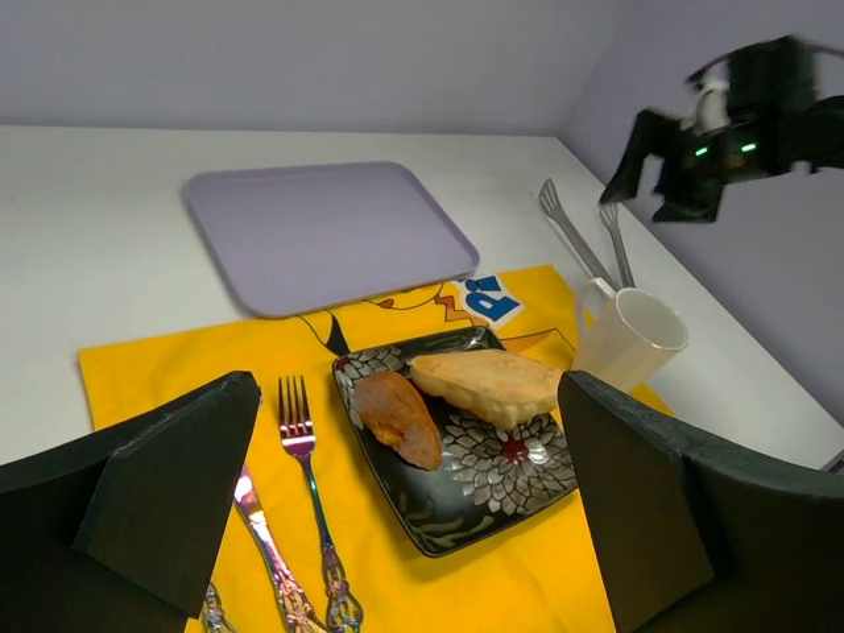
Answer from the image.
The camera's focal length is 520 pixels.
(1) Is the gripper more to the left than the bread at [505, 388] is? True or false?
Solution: true
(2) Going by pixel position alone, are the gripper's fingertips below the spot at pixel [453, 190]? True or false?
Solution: true
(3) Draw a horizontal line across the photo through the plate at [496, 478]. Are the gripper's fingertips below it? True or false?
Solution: false
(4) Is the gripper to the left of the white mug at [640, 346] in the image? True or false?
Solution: true
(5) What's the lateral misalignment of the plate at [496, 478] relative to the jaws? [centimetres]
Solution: 6.9 cm to the right
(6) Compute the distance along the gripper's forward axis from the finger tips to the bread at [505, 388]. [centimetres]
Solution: about 16.3 cm
